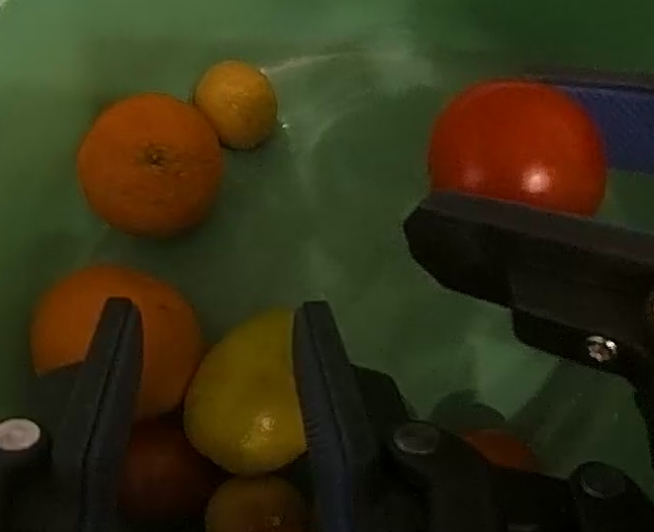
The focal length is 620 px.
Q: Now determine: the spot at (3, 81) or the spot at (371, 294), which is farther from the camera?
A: The spot at (371, 294).
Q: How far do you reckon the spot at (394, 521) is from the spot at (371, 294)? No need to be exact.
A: 108 millimetres.
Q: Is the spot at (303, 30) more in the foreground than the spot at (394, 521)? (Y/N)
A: N.
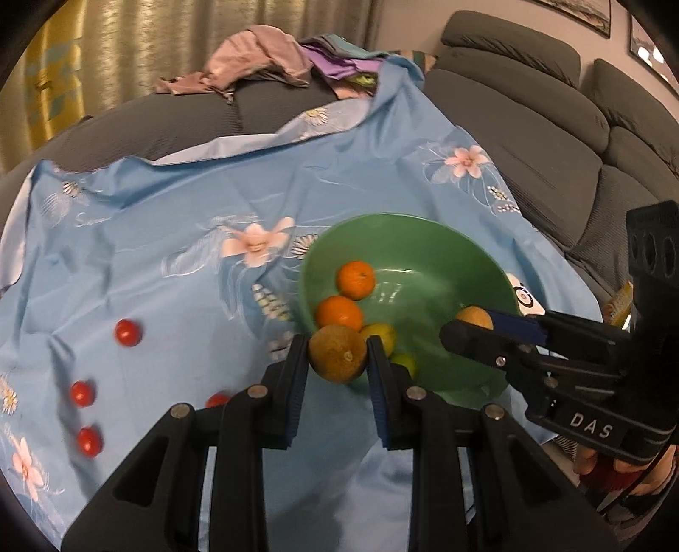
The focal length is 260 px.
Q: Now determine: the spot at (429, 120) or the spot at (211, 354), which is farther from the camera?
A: The spot at (429, 120).
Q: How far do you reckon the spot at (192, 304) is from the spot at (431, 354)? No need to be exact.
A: 266 millimetres.
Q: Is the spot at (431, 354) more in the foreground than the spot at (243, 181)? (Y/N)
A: Y.
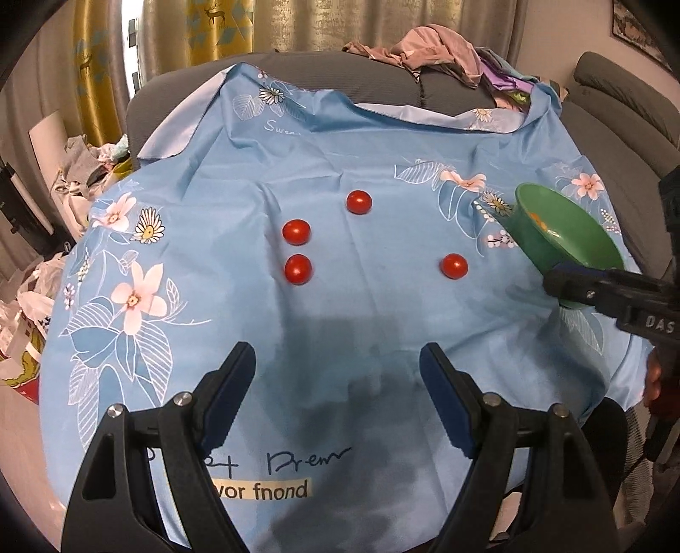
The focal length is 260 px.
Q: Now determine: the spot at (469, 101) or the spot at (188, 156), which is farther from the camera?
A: The spot at (469, 101).
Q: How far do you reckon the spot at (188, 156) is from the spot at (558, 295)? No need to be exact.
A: 549 millimetres.
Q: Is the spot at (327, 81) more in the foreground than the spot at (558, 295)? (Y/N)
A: N.
